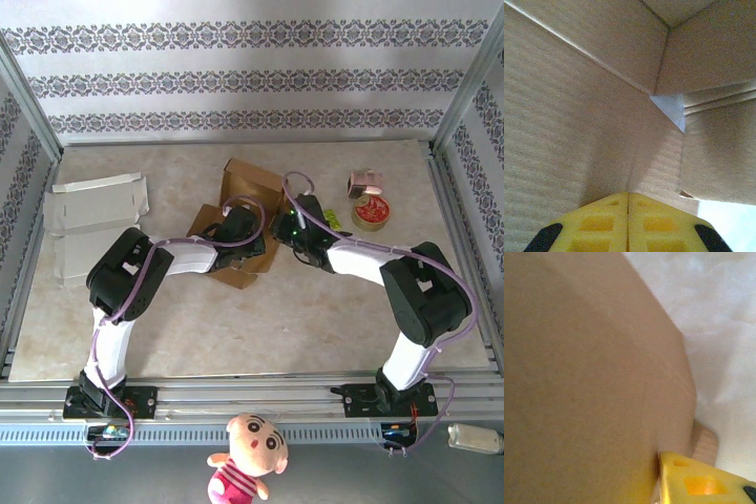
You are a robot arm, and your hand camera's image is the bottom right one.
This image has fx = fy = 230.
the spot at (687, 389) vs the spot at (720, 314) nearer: spot at (687, 389)
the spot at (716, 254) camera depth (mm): 166
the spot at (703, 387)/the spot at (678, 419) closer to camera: spot at (678, 419)
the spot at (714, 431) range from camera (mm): 145
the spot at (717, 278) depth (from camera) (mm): 162
